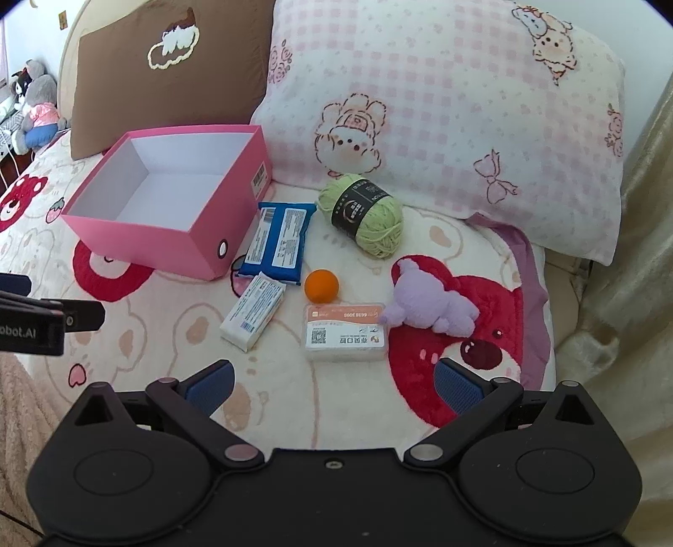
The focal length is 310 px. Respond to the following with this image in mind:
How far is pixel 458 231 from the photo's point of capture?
0.41 metres

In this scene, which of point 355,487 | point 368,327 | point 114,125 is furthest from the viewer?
point 114,125

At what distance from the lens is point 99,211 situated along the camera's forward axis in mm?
425

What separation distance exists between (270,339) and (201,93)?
442mm

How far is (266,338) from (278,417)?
0.307ft

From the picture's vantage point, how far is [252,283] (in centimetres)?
37.2

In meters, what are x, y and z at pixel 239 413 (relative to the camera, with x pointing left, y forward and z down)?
(0.100, 0.307, 0.129)

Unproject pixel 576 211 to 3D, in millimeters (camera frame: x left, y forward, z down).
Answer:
(-371, 363, -124)

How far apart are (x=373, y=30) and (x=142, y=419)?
477mm

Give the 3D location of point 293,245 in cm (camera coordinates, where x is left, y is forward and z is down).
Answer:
(5.1, 40.0, -6.0)

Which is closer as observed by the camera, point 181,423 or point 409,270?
point 181,423

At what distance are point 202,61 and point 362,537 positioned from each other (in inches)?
23.60

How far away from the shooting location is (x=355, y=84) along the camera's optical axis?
0.36 metres

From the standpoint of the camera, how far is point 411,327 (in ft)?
1.13

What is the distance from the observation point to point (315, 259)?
400 millimetres

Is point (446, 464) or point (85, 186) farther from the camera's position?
point (85, 186)

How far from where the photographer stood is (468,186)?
15.73 inches

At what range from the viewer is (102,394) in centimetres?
6.8

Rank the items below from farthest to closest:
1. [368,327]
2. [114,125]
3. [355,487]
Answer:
[114,125]
[368,327]
[355,487]

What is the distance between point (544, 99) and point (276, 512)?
0.52 meters

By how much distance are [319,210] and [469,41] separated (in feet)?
1.11

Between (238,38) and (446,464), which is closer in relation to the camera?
(446,464)

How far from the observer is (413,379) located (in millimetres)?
317
